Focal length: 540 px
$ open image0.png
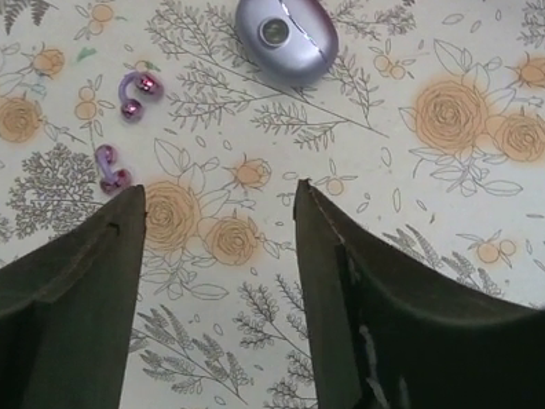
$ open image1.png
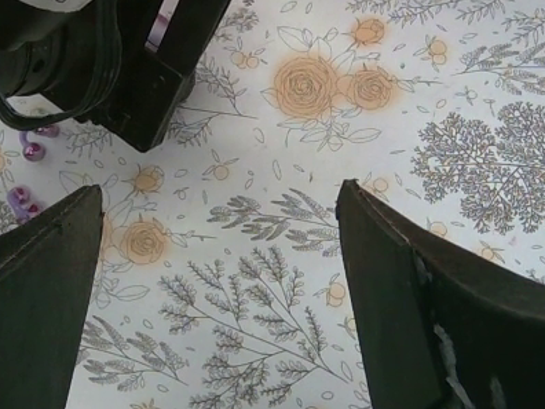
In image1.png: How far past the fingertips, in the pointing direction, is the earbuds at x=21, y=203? 10.5 centimeters
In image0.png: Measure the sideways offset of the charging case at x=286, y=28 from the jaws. 3.4 centimeters to the right
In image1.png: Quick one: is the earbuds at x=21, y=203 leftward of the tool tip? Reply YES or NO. YES
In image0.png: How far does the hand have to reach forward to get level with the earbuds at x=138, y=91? 14.2 centimeters
